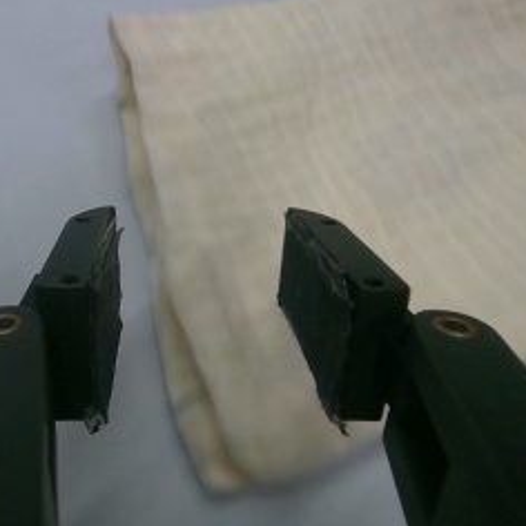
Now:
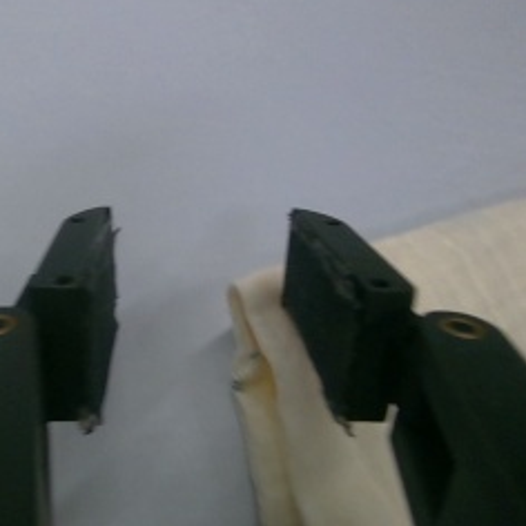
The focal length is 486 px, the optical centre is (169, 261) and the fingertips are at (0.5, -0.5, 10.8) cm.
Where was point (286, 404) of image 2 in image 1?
[141, 82]
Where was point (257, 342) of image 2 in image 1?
[121, 44]
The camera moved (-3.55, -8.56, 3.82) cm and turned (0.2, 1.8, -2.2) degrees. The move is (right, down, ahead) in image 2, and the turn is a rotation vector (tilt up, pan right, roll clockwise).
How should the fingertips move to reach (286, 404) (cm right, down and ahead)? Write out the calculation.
Same point in image 1: (141, 82)
Lens distortion: small
With the camera's turn undone = (141, 82) rotated by (-0.2, -1.8, 2.2) degrees = (133, 82)
Disparity in y = 82 - 404 = -322 px
Pixels from centre = 82 - 261 = -179 px
Depth = (focal length * move down - pixels from centre * move ahead) / disparity = (486 * (-8.56) - (-179) * 3.82) / (-322) = (-4160.16 - (-683.78)) / (-322) = -3476.38 / (-322) = 10.8 cm
Right of the camera = (x - centre x) * depth / focal length = (286 - 169) * 10.8 / 486 = 2.6 cm
Down from the camera = (y - centre y) * depth / focal length = (404 - 261) * 10.8 / 486 = 3.2 cm
Offset = (right, down, depth) - fingertips = (2.6, 3.2, 10.8) - (0.5, -0.5, 10.8) = (2.1, 3.7, 0.0) cm
Between the fingers? no
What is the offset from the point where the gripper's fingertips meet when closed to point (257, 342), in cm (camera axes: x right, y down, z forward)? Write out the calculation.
Same point in image 1: (121, 44)
Lens distortion: small
With the camera's turn undone = (121, 44) rotated by (-0.2, -1.8, 2.2) degrees = (114, 43)
Disparity in y = 43 - 342 = -299 px
Pixels from centre = 43 - 261 = -218 px
Depth = (focal length * move down - pixels from centre * move ahead) / disparity = (486 * (-8.56) - (-218) * 3.82) / (-299) = (-4160.16 - (-832.76)) / (-299) = -3327.4 / (-299) = 11.1 cm
Right of the camera = (x - centre x) * depth / focal length = (257 - 169) * 11.1 / 486 = 2.0 cm
Down from the camera = (y - centre y) * depth / focal length = (342 - 261) * 11.1 / 486 = 1.9 cm
Offset = (right, down, depth) - fingertips = (2.0, 1.9, 11.1) - (0.5, -0.5, 10.8) = (1.5, 2.4, 0.3) cm
Between the fingers? no
